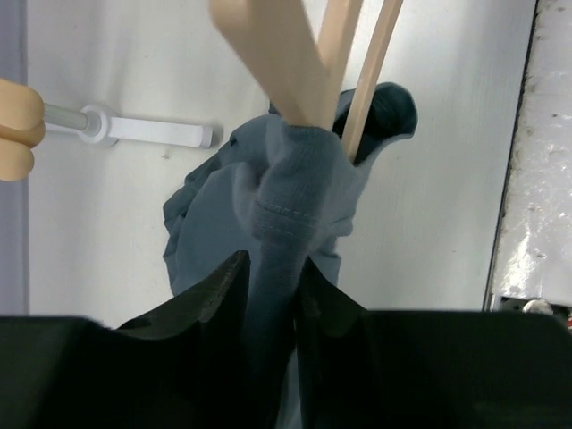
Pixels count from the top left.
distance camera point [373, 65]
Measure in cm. 17.5 cm
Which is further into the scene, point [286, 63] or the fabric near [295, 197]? The fabric near [295, 197]
